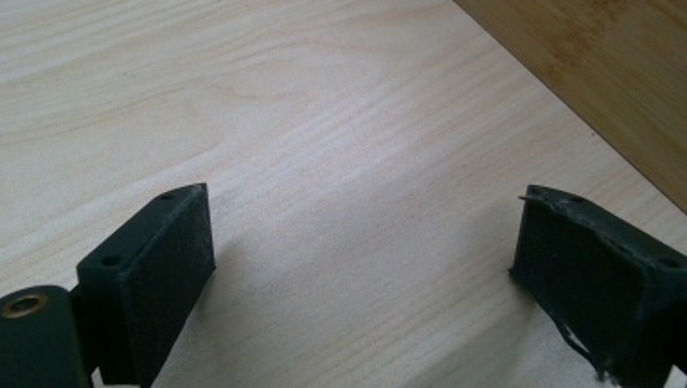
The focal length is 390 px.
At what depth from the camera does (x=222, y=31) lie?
0.463 ft

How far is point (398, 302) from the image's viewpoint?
98mm

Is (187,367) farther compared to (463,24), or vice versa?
(463,24)

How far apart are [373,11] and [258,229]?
96 mm

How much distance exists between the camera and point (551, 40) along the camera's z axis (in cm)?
12.2

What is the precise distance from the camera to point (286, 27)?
143mm

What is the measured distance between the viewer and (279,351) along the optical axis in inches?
3.62

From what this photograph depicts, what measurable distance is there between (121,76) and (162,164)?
0.137ft

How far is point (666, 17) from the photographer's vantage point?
3.66 inches

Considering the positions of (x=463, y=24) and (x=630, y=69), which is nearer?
(x=630, y=69)

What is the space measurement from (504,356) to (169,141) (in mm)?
110

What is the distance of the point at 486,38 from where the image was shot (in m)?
0.142

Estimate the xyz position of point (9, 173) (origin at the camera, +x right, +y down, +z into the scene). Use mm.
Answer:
(-99, -6, 112)

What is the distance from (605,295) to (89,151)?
0.136 metres

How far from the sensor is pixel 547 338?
0.311ft

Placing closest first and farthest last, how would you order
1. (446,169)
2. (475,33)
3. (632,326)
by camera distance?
(632,326), (446,169), (475,33)

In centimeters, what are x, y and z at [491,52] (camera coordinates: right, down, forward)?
(5.2, -5.0, 13.8)

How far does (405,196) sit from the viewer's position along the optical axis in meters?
0.112

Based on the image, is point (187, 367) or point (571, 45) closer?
point (187, 367)

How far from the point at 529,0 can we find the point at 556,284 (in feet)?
0.297

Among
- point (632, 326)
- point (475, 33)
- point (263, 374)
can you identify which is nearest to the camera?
point (632, 326)

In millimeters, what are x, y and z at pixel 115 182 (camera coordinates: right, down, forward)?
(-66, -3, 112)

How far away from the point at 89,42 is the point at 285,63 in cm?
7.3
